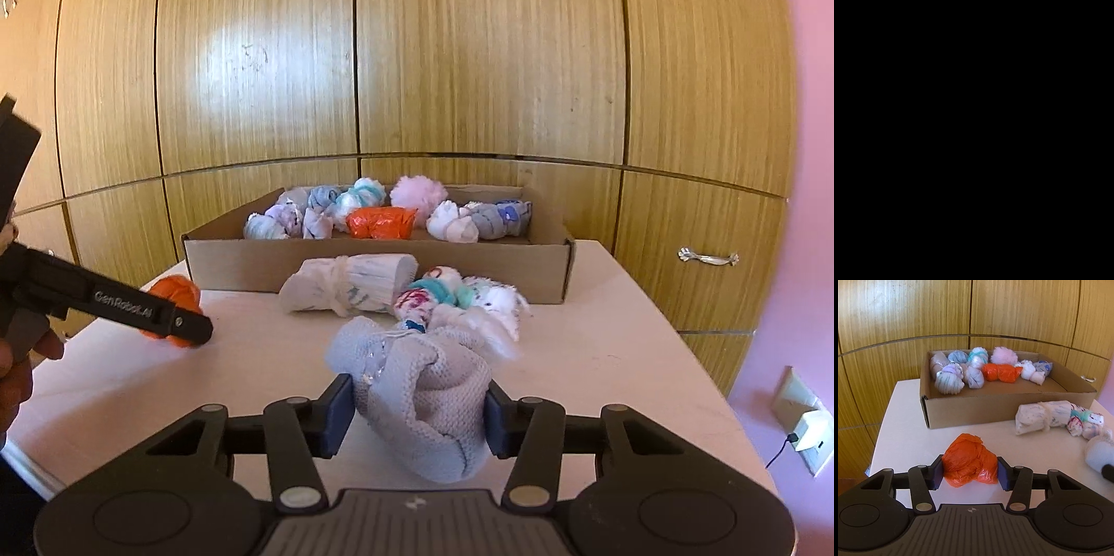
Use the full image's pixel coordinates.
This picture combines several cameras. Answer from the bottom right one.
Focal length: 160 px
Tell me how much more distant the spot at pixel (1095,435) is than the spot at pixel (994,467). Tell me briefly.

Approximately 2.4 inches.

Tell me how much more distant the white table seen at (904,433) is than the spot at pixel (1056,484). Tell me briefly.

Approximately 5.2 inches.

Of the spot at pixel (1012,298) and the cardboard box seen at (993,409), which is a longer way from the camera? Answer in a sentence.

The spot at pixel (1012,298) is the farther one.

